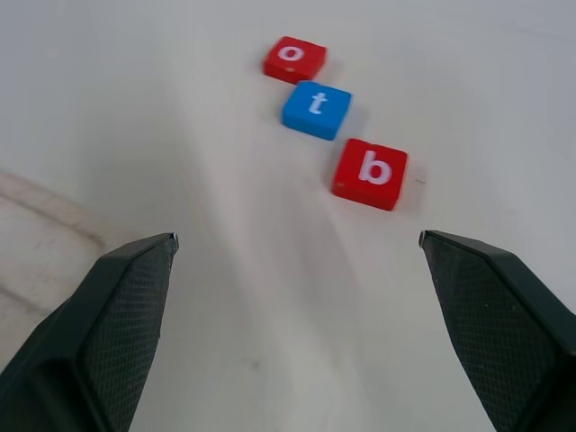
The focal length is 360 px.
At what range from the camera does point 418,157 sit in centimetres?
18.6

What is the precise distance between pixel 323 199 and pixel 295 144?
1.52 inches

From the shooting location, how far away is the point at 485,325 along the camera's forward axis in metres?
0.072

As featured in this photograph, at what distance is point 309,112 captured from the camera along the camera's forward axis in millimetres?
192

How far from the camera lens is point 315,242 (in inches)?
6.27

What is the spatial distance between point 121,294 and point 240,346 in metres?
0.077

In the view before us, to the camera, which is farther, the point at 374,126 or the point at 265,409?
the point at 374,126

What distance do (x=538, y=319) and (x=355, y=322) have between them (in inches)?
3.30

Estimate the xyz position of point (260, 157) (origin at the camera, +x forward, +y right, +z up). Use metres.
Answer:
(0.187, -0.011, 0.030)

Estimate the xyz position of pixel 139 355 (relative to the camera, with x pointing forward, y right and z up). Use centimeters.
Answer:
(7.5, -3.0, -2.9)

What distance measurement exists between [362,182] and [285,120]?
0.059 metres

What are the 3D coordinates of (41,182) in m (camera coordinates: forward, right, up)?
(0.180, -0.123, 0.017)

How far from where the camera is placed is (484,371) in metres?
0.073

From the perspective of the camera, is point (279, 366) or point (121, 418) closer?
point (121, 418)

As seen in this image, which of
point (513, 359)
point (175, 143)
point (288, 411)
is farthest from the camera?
point (175, 143)

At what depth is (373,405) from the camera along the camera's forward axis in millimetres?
121

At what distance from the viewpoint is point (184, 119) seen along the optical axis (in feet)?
0.675

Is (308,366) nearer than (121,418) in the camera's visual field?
No

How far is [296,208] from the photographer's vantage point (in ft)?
0.556

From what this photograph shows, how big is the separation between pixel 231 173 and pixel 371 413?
123 millimetres

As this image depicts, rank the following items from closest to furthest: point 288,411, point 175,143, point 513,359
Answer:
point 513,359 < point 288,411 < point 175,143

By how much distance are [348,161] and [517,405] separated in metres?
0.126

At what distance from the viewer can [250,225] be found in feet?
0.541
